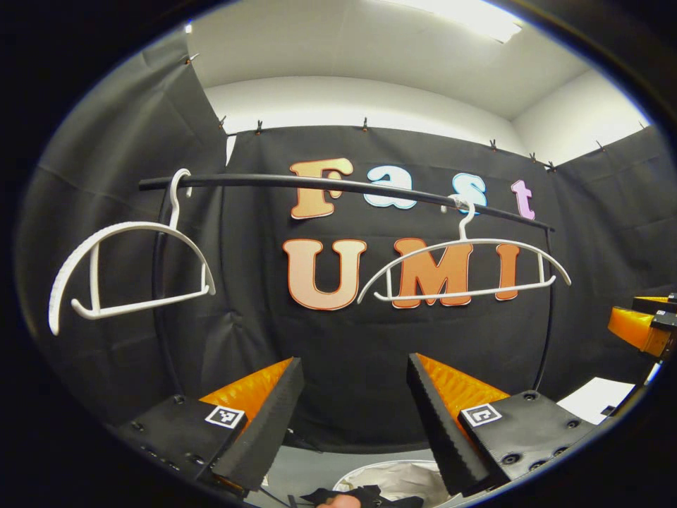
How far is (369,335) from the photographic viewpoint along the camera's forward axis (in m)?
0.880

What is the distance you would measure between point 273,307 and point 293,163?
2.466 ft

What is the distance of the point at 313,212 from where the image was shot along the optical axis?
0.935m

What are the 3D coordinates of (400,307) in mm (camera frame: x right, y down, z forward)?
(255, 257, 890)

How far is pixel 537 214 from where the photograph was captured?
773 millimetres

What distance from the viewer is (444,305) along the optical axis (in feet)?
2.890

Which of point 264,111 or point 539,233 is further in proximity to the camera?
point 264,111

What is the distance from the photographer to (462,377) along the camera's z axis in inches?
3.99

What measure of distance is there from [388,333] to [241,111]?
1.725 metres

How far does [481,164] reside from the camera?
3.090ft

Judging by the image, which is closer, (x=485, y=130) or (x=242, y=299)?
(x=242, y=299)

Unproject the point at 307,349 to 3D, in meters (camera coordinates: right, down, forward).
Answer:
(-0.136, 0.460, 0.875)

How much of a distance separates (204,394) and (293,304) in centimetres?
59.0

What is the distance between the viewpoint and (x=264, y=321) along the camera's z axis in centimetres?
91.5

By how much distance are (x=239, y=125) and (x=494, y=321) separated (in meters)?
1.800

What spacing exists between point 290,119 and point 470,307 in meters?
1.507

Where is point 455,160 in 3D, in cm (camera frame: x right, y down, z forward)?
(60.1, -56.1, 97.1)

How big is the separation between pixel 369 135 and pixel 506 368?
4.773ft

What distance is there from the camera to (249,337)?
2.861 ft

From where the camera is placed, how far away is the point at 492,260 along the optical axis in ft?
2.861
